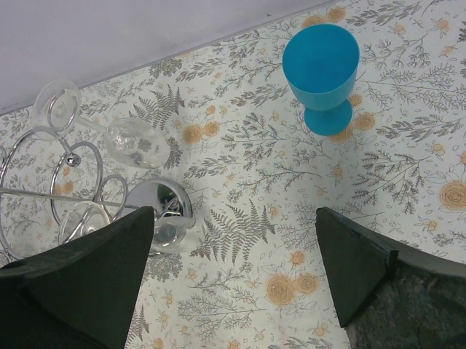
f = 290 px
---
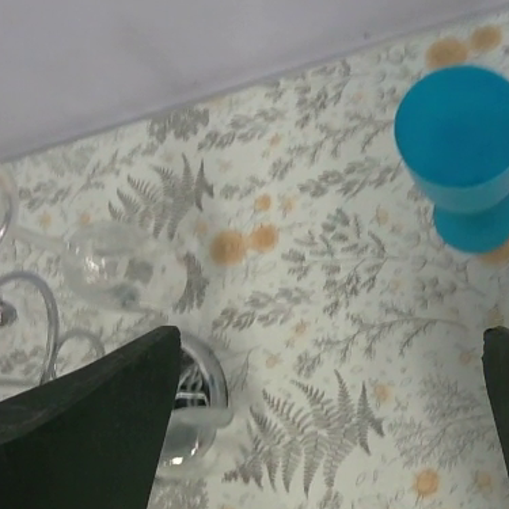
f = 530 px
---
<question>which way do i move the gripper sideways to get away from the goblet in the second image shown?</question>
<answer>Left.</answer>
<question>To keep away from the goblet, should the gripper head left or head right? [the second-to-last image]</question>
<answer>Left.</answer>
